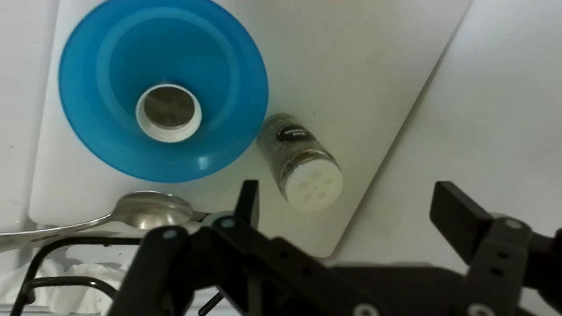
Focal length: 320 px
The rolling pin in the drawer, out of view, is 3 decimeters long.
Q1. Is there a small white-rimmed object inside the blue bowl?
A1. Yes, there is.

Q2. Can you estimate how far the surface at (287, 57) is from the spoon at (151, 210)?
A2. Around 0.164 meters.

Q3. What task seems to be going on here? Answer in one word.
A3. Seasoning

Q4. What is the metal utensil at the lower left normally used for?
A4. It is normally used for scooping, stirring or eating food.

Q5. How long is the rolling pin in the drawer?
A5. 3 decimeters

